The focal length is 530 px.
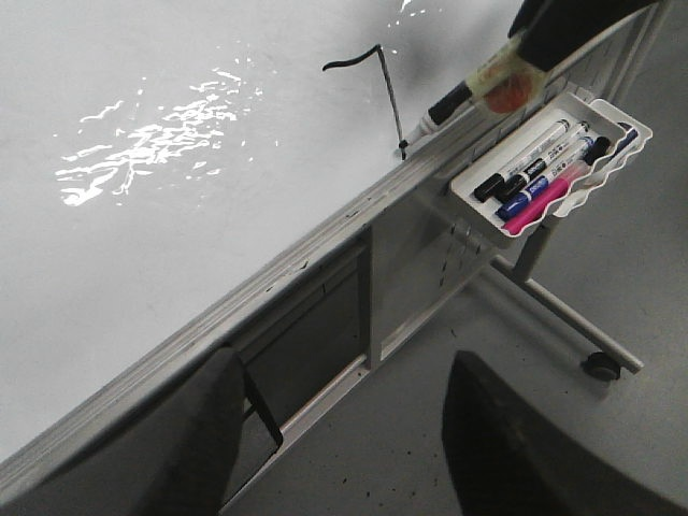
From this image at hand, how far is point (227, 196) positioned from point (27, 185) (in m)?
0.093

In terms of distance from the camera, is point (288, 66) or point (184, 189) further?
point (288, 66)

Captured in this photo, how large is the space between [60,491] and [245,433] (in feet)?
1.587

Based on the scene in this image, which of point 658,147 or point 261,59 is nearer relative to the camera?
point 261,59

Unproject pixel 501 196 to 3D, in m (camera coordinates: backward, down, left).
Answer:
(-0.532, -0.040, -0.157)

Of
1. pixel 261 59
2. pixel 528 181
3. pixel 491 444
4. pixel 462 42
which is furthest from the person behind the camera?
pixel 528 181

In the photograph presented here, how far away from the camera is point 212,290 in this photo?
0.294 m

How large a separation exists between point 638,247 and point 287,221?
49.51 inches

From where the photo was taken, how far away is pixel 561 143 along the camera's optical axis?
56.2 cm

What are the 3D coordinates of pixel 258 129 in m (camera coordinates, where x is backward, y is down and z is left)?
(-0.297, -0.060, 0.048)

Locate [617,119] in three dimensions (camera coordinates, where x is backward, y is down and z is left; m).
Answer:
(-0.608, -0.133, -0.310)

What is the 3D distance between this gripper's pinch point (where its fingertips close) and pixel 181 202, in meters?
0.191

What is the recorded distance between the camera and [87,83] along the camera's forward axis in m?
0.251

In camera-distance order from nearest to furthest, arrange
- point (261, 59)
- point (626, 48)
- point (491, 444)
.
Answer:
point (491, 444), point (261, 59), point (626, 48)

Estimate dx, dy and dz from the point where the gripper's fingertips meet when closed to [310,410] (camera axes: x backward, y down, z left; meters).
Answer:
(-0.540, 0.181, 0.042)

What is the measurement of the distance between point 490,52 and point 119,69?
0.250 meters

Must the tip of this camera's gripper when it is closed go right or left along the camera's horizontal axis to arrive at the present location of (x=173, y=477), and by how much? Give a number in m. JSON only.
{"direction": "left", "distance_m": 0.022}

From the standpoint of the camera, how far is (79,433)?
0.859 feet

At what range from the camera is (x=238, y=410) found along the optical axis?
10.6 centimetres

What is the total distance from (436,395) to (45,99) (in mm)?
1016

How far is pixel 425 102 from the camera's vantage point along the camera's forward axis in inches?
13.99

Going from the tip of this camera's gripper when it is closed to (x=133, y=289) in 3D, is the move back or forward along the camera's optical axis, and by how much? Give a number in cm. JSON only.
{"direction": "forward", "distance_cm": 15.5}

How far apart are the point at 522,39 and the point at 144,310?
0.237 metres

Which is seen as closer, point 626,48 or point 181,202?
point 181,202

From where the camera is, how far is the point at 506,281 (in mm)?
1269

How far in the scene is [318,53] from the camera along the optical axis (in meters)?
0.311

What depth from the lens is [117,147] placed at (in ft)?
0.857
